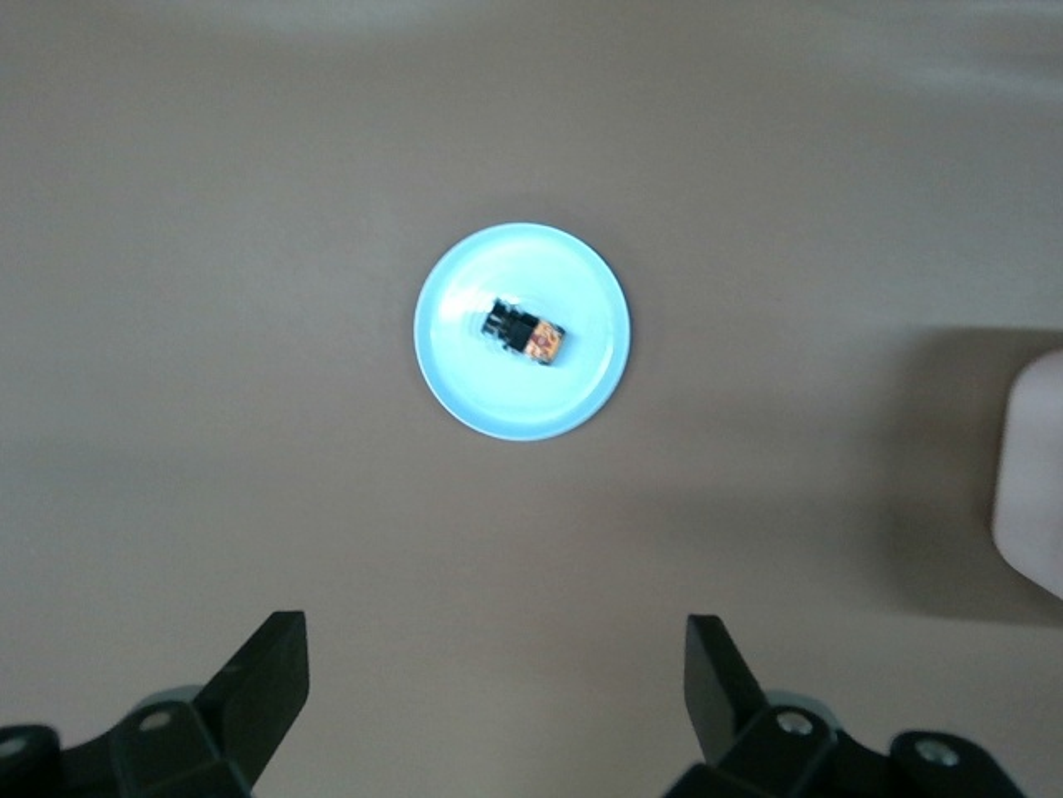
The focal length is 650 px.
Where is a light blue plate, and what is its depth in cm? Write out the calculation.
Position in the image: (533, 266)
Opposite edges: (522, 223), (522, 439)
Span in the image = 439 - 223 = 216 px
Real span ≈ 18.7 cm
Depth = focal length · real span / span in the image = 650 · 18.7 / 216 = 56.3 cm
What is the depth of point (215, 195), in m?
0.581
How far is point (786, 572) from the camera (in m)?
0.580
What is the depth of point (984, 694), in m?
0.578
